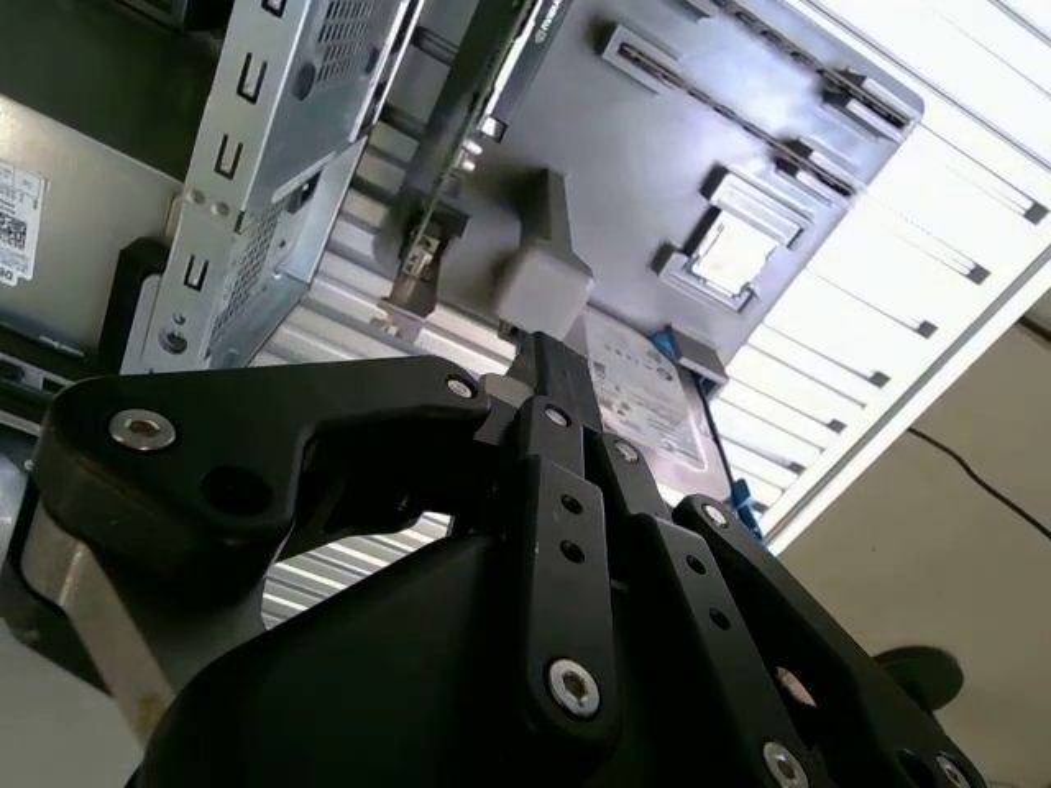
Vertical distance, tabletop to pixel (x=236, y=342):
8 centimetres
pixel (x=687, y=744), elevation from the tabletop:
30 centimetres
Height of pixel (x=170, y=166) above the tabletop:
14 centimetres
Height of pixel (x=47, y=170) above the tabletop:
14 centimetres
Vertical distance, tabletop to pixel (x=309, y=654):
30 centimetres
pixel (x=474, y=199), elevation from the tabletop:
0 centimetres
